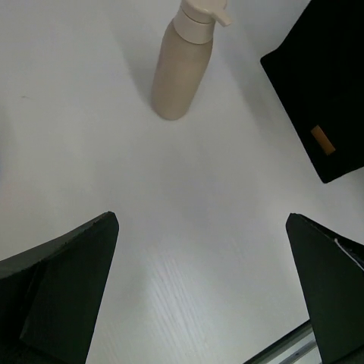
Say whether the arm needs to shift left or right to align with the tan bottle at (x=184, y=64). Confirmed: left.
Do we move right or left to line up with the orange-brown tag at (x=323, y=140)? Confirmed: right.
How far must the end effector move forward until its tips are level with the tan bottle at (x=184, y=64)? About 24.6cm.
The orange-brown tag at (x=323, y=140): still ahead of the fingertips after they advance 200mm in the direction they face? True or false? True.
